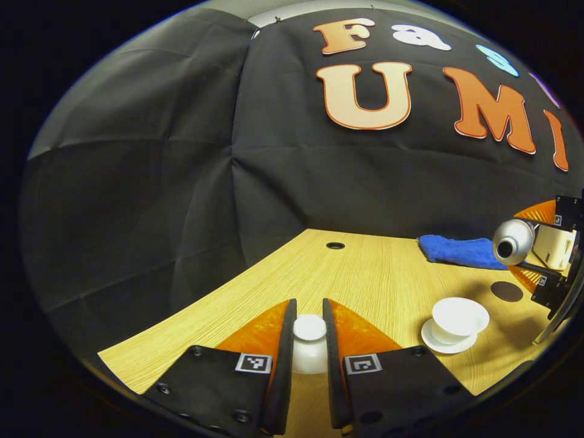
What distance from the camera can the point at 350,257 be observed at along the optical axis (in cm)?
47.7

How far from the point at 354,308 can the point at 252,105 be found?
30.71 inches

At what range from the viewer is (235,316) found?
0.25 meters

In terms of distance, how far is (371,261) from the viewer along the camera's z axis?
1.467 ft

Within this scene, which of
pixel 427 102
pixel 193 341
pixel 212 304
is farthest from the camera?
pixel 427 102

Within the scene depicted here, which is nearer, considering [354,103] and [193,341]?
[193,341]

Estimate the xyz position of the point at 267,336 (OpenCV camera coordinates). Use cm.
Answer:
(-1.5, 7.4, 9.0)

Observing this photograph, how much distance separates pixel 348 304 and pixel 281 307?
0.671ft

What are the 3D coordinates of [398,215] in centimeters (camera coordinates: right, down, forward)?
(35.2, -1.7, 57.6)

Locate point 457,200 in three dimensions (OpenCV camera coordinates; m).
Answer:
(0.532, -0.074, 0.461)

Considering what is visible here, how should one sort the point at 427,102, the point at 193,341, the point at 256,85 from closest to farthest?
1. the point at 193,341
2. the point at 427,102
3. the point at 256,85

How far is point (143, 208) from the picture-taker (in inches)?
15.22

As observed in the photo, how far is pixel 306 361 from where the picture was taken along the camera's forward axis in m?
0.07

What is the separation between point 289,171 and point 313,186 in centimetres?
10.3

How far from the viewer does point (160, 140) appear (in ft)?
1.28

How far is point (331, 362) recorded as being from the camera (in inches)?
2.55

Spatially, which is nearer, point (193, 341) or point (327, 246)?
point (193, 341)

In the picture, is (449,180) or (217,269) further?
(217,269)

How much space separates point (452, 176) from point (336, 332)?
636 mm

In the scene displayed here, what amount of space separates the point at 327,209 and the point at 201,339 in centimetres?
58.3

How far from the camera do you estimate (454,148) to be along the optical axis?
1.334 feet

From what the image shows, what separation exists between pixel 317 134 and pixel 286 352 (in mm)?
651

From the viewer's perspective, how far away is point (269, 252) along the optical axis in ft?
2.52
